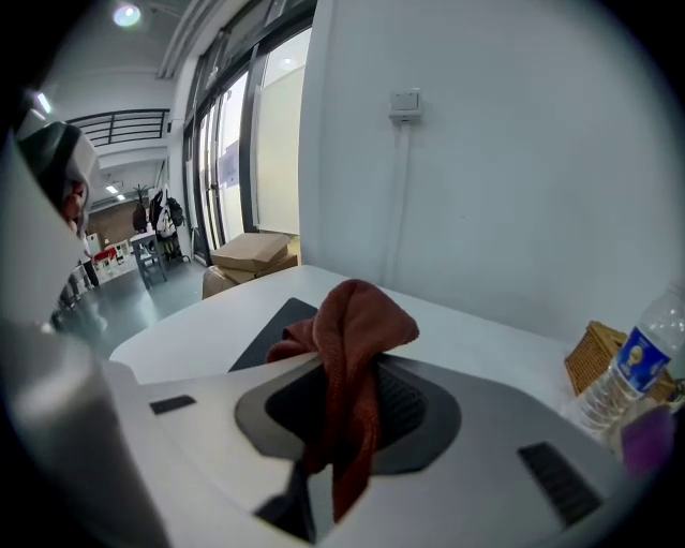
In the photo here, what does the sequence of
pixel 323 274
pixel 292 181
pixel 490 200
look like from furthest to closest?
pixel 292 181 → pixel 323 274 → pixel 490 200

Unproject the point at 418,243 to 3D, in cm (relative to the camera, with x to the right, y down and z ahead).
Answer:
(21.1, -8.4, 42.1)

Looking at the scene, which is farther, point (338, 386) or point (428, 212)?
point (428, 212)

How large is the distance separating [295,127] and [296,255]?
0.864m

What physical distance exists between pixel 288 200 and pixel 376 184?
771 millimetres

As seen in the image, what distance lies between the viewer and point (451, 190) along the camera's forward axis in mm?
331

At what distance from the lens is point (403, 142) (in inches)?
13.51

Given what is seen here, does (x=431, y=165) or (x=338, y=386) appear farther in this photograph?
(x=431, y=165)

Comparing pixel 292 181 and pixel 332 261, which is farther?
pixel 292 181

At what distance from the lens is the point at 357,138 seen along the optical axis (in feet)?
1.292

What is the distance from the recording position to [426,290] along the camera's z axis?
0.452 meters

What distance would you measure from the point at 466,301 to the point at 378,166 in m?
0.461

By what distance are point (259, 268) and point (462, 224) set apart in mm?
597

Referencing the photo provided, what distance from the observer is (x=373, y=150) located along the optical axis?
0.388 m

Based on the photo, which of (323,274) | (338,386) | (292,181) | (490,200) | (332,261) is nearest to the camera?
(338,386)

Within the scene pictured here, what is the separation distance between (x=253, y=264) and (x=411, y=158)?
55.0 cm

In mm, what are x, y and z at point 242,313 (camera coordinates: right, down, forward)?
(-215, 85, 314)

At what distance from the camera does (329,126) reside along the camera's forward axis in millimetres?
410

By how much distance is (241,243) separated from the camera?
0.562 metres

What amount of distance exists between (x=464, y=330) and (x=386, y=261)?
28.7 cm

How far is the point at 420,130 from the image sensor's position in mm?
309

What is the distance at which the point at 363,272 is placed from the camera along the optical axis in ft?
1.764

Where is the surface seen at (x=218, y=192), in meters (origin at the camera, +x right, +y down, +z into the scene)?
(-1.331, -0.867, 1.381)
